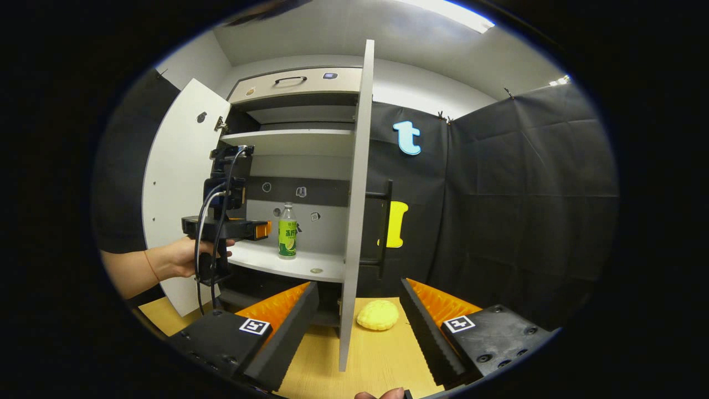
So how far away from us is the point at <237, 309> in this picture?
54.4 centimetres.
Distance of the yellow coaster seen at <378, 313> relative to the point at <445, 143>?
125.8 centimetres.
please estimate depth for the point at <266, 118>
61.7 centimetres.
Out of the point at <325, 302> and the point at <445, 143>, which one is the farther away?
The point at <445, 143>.
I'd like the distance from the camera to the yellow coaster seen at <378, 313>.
56.1 centimetres.
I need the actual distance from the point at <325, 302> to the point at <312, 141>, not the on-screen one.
65.8 centimetres.
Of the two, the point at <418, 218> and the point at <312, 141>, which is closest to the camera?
The point at <312, 141>.
